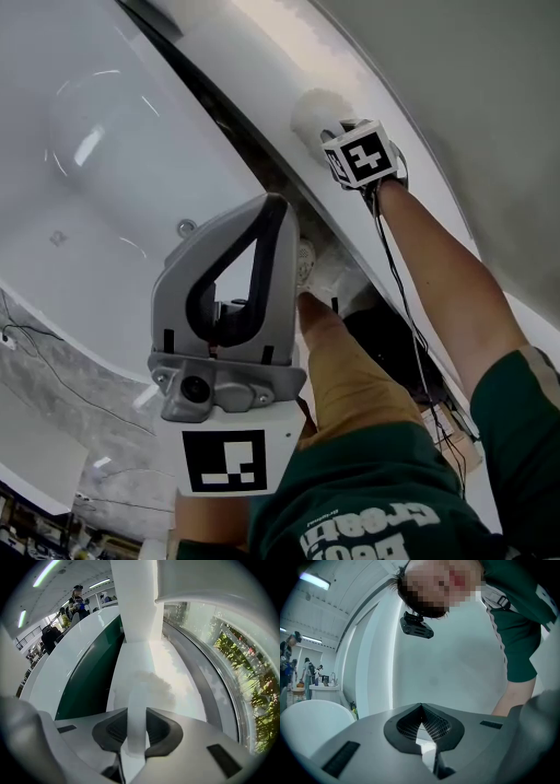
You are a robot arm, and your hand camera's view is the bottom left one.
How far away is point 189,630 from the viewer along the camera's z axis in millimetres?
286

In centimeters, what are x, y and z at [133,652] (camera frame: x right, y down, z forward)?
(-2.6, -9.0, 28.1)

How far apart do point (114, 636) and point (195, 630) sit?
451 millimetres

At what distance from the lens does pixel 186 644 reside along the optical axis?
212 mm

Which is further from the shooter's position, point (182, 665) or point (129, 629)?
point (129, 629)

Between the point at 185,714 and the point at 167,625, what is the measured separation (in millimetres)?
489

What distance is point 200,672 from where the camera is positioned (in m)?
0.142

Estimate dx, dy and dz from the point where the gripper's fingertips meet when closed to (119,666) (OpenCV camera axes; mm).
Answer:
(-71, -76, 133)

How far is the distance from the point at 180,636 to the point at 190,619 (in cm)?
18.4

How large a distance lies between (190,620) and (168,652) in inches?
11.14

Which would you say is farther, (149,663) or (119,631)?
(119,631)

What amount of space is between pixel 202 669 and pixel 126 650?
297mm

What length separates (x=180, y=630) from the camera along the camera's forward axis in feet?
0.978

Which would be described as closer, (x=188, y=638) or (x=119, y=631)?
(x=188, y=638)

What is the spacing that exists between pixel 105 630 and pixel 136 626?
0.466 feet

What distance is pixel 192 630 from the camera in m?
0.272

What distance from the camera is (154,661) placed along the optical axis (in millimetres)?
233

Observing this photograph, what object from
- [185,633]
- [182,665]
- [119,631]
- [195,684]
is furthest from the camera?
[119,631]

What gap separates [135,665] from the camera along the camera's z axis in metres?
0.233

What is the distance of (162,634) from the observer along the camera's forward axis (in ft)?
1.160

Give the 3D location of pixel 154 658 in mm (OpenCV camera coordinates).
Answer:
(55, -53, 243)

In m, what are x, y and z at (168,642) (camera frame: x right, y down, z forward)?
(0.143, -0.154, 0.300)

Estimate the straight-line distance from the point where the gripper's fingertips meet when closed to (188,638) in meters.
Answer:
0.331

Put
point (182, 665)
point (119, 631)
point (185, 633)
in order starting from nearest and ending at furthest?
point (182, 665) → point (185, 633) → point (119, 631)

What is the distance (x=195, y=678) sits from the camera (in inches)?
6.42

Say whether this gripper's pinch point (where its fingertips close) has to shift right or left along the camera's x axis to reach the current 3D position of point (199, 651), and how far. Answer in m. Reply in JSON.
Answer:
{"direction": "right", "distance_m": 0.217}
